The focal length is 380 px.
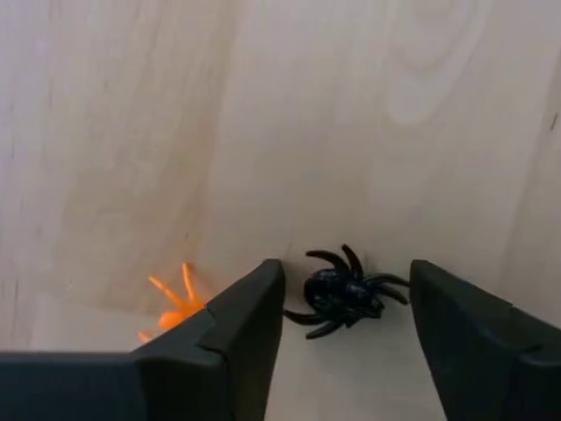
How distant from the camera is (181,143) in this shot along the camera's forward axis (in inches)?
4.19

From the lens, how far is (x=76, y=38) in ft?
0.34

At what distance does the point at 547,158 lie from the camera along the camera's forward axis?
99mm

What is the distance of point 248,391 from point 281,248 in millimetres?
45

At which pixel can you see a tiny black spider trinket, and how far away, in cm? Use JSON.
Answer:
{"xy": [343, 296], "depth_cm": 10.6}

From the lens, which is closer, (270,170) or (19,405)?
(19,405)

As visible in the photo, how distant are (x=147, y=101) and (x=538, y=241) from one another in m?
0.12

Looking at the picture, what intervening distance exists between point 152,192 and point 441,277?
80mm

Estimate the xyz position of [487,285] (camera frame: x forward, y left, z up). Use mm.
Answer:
(105, -61, -22)

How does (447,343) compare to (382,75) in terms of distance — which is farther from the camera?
(382,75)

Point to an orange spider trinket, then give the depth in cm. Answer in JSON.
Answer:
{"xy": [173, 309], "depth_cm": 11.3}

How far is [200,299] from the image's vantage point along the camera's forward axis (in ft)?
0.36

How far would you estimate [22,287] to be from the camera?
0.12m

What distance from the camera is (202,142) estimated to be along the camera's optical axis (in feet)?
0.35

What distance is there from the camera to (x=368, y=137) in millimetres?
102

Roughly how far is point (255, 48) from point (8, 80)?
6.6cm

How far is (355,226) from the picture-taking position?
10.6 centimetres

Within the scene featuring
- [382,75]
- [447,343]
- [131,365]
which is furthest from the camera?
[382,75]

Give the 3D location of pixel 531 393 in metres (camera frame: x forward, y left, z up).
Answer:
(0.053, -0.038, -0.028)
